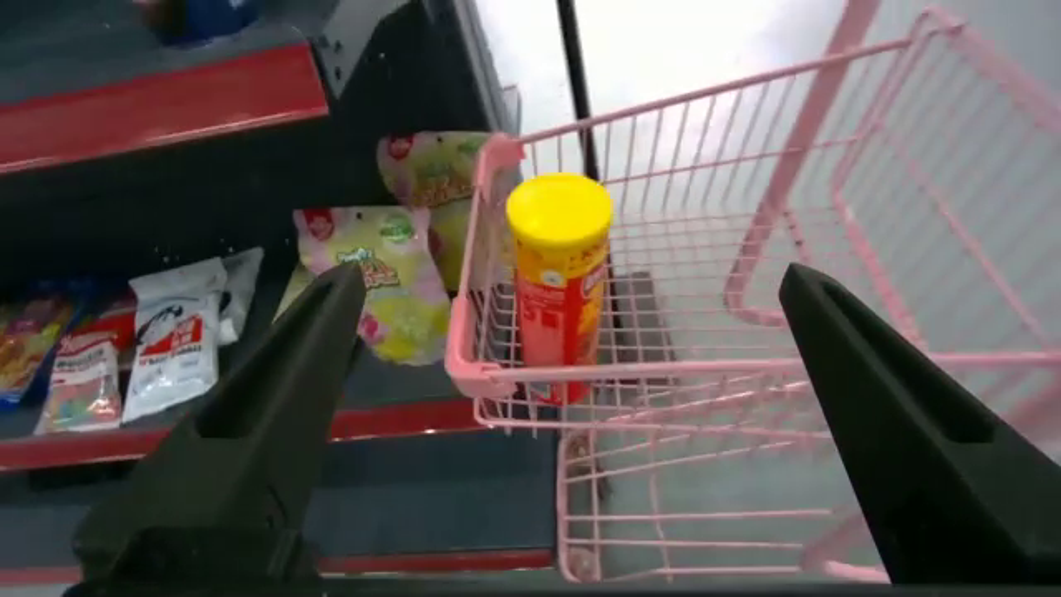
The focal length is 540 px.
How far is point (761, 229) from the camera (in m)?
0.73
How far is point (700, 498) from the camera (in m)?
1.02
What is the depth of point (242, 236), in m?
0.84
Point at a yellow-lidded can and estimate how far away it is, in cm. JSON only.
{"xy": [557, 209], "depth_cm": 34.4}
